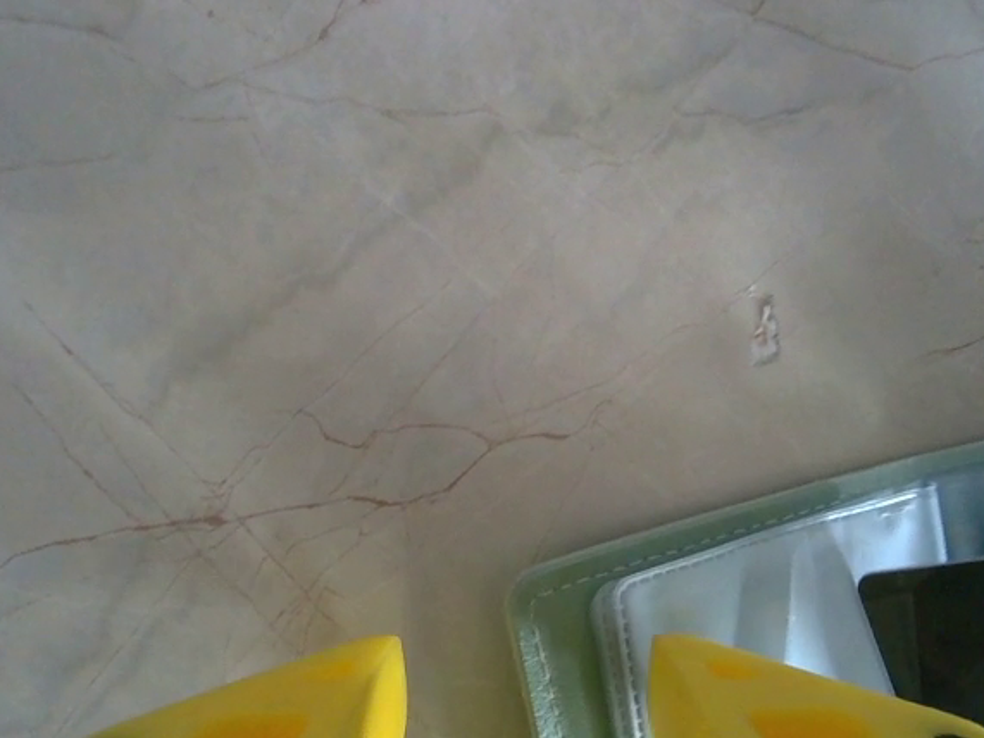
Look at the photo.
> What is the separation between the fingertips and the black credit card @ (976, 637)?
6.5 centimetres.
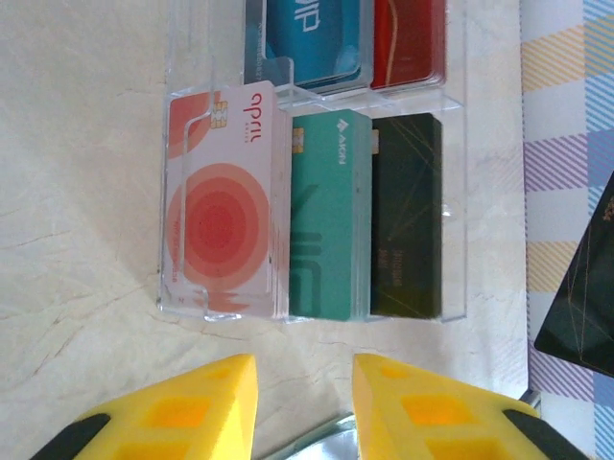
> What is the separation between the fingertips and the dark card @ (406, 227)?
8.2 centimetres.
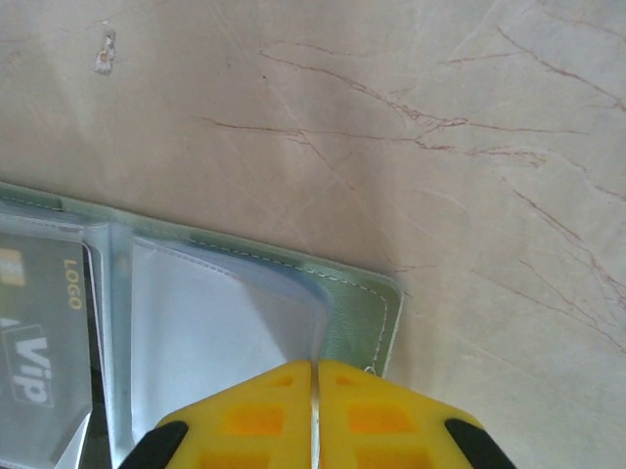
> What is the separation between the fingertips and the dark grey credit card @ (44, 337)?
8.5 centimetres.
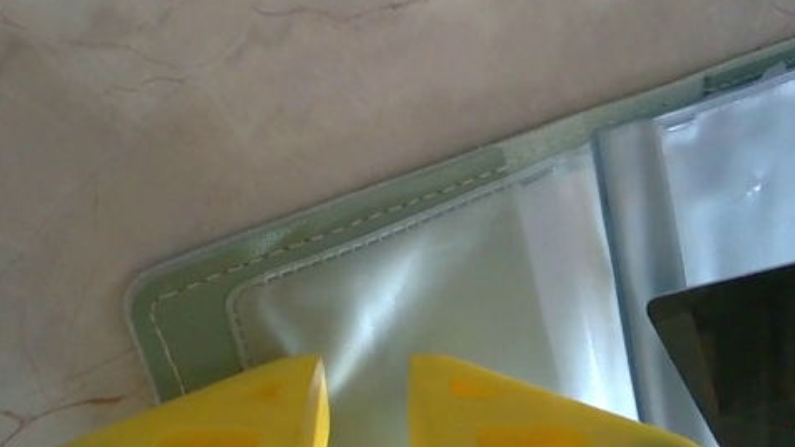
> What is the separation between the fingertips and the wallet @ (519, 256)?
3.4 centimetres.
